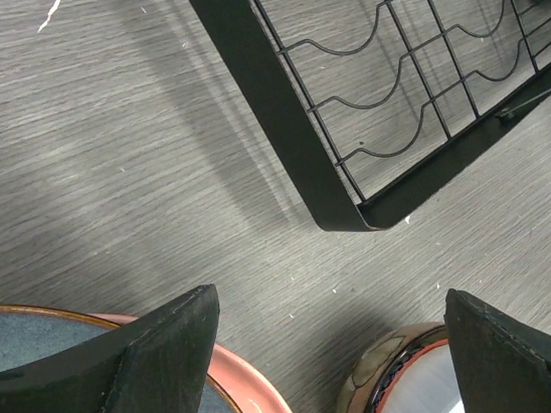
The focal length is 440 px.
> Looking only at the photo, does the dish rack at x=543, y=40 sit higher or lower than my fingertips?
Higher.
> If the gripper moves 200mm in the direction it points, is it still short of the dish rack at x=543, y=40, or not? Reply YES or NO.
YES.
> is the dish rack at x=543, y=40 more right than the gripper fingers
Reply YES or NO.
YES.
